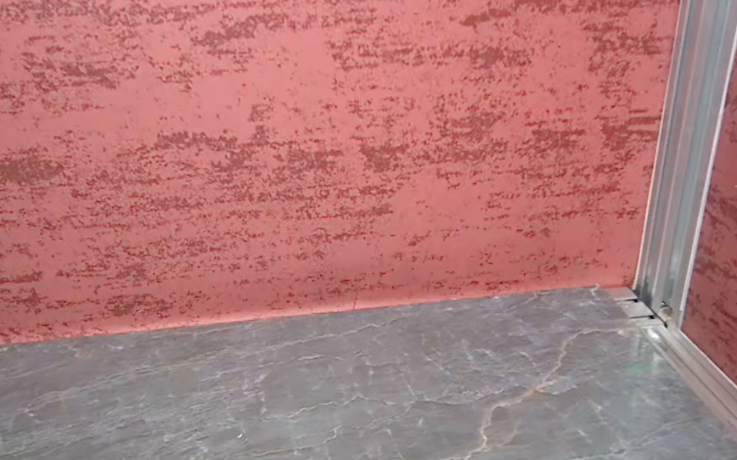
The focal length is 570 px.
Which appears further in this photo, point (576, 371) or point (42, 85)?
point (42, 85)

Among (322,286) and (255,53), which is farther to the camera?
(322,286)

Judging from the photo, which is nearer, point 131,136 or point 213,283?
point 131,136

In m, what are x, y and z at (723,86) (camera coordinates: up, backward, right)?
(0.101, -0.455, 0.279)

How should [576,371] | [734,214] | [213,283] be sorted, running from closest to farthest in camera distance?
[576,371]
[734,214]
[213,283]

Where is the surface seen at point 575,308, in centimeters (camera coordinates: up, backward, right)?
(-6.2, -46.4, 17.2)

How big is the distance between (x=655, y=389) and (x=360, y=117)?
28.9 centimetres

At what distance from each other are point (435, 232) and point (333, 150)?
10.9 centimetres

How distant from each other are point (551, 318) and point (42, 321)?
43.9 centimetres

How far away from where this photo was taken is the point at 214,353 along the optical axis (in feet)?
1.474

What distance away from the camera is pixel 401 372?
0.405 metres

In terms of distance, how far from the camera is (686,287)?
505mm

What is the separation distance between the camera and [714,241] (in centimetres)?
46.7

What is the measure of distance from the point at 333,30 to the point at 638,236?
0.316 meters

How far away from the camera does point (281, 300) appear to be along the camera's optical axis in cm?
52.1

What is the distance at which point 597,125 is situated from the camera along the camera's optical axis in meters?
0.491

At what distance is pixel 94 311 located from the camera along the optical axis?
1.690 feet

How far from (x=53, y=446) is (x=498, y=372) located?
29.9cm

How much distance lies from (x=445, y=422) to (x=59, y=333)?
36.5cm

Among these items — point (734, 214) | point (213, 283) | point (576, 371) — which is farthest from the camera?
point (213, 283)

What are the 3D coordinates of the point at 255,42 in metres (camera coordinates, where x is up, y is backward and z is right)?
(0.124, -0.457, -0.082)

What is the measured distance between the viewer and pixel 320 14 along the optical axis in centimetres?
45.4

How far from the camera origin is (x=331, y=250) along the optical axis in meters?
0.508
